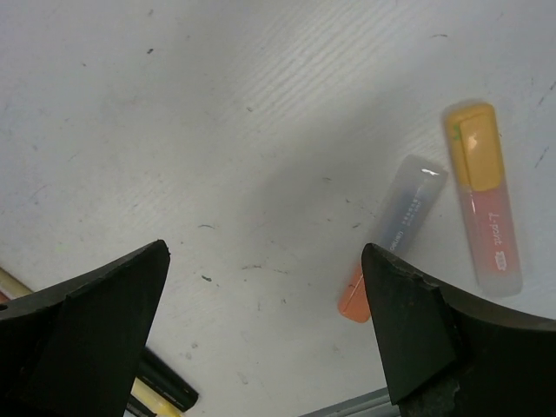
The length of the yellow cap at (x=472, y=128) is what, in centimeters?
~4.6 cm
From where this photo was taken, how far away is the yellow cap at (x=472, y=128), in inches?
~7.0 in
